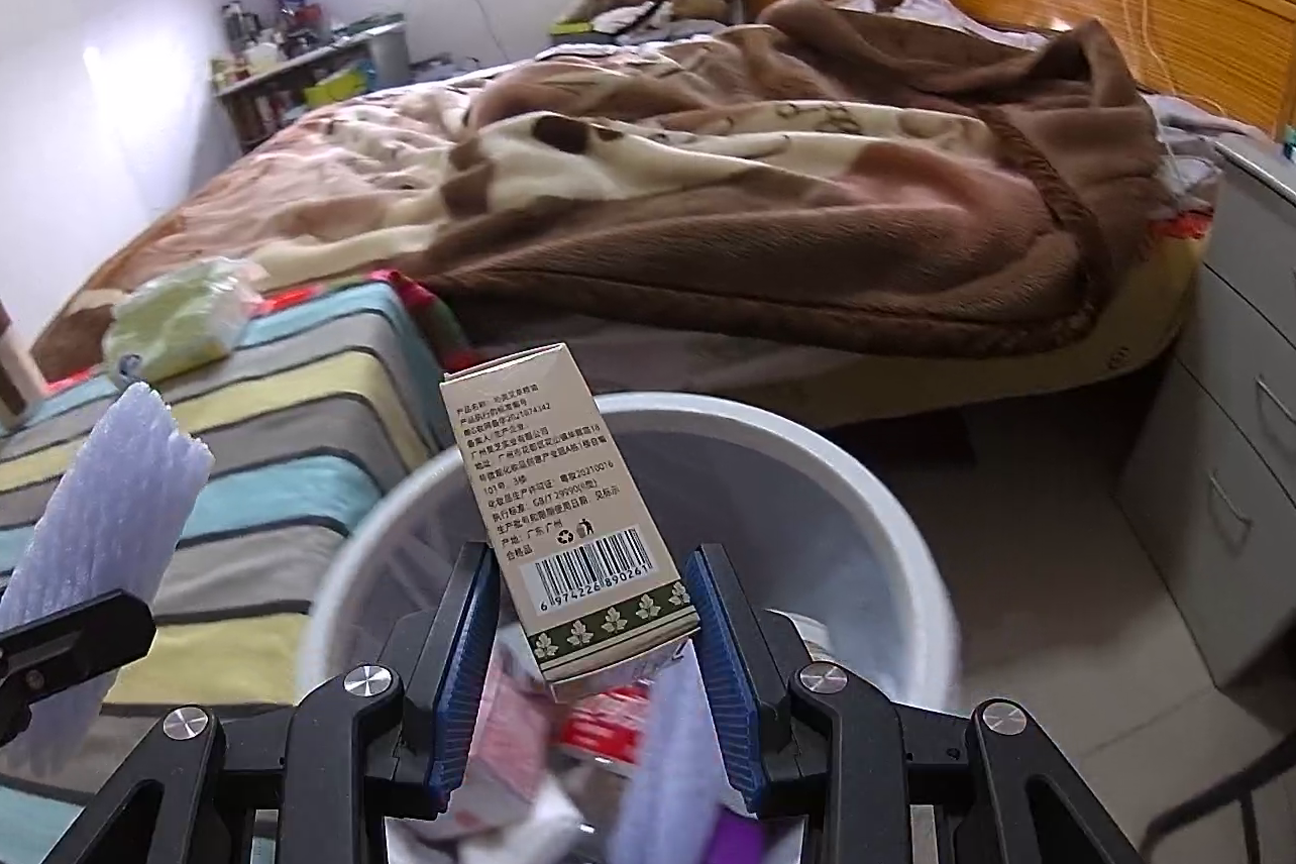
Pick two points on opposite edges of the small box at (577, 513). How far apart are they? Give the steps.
Physical size ~ 2.9 cm
Opposite edges: (493, 547), (637, 490)
Apparent size = sqrt((637 - 493)**2 + (547 - 490)**2) = 155 px
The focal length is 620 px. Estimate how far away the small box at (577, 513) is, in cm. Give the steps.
Depth = focal length * physical size / apparent size = 620 * 2.9 / 155 = 11.6 cm
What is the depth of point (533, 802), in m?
0.185
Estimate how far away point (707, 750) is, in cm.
19.1
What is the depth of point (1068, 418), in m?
0.838
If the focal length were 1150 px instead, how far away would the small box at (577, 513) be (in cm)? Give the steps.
Depth = focal length * physical size / apparent size = 1150 * 2.9 / 155 = 21.5 cm
